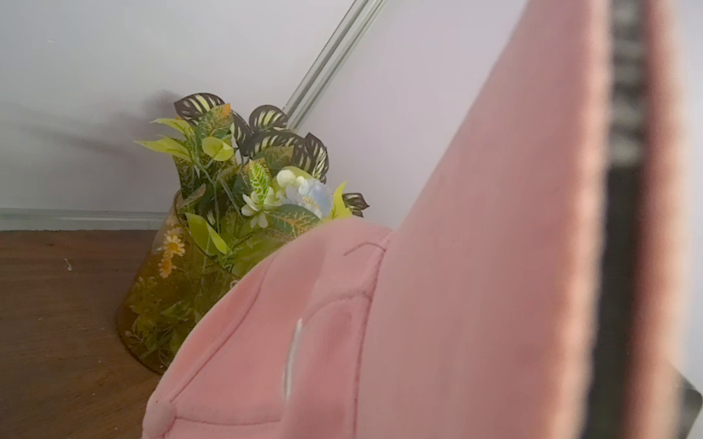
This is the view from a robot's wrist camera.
<question>Pixel x=435, y=8 further away than pixel x=166, y=258? Return a boolean.</question>
<answer>true</answer>
<question>Compute the depth of pixel x=239, y=168 in camera coordinates. Tell me briefly.</question>
<answer>Somewhere near 452 mm.</answer>
<question>Which has the larger distance to the camera, pixel x=86, y=195 or pixel x=205, y=172? Tell me briefly.</question>
<answer>Looks like pixel x=86, y=195.</answer>
<question>Compute the norm of the vector from pixel x=86, y=195 to pixel x=205, y=172. Tell me briefly.</question>
<answer>Best guess: 236 mm.</answer>
<question>Distance of pixel x=2, y=244 relative to pixel x=239, y=168? Answer in a sentence.</question>
<answer>That's roughly 288 mm.</answer>
<question>What's the spatial distance between pixel x=435, y=8 and pixel x=166, y=258? Answer in a sentence.</question>
<answer>It comes to 498 mm.</answer>
